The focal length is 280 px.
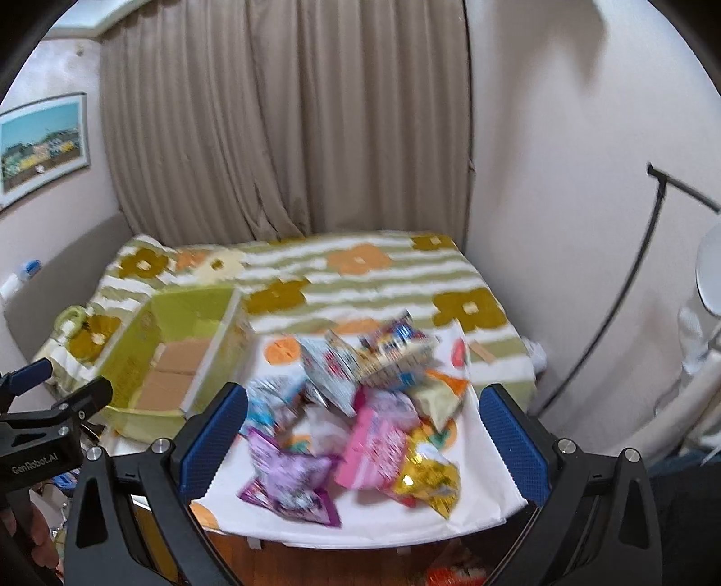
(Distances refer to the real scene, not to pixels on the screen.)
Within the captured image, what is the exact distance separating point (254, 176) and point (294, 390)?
3.950ft

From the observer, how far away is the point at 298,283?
100.8cm

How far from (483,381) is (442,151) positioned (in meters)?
1.160

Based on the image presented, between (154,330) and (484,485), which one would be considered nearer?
(484,485)

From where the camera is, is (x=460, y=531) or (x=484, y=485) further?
(x=484, y=485)

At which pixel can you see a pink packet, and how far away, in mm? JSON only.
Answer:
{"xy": [379, 446], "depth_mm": 287}

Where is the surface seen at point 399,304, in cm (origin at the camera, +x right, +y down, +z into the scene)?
(12.6, -1.2, 88.7)

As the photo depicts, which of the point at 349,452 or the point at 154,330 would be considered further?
the point at 154,330

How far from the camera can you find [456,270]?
103.1 cm

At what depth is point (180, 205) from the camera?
122.6 cm

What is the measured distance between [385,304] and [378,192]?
79.6 cm

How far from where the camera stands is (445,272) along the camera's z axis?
1025 mm

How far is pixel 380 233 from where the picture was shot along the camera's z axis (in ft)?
4.450

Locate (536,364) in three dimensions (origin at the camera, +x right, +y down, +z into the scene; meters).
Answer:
(0.571, 0.183, 0.758)

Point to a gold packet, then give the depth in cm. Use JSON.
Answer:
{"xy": [428, 480], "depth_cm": 24.7}

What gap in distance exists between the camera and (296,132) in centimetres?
113.6

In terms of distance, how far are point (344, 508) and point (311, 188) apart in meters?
1.406

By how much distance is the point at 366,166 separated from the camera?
4.173 feet

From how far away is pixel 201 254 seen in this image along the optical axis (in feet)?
3.991
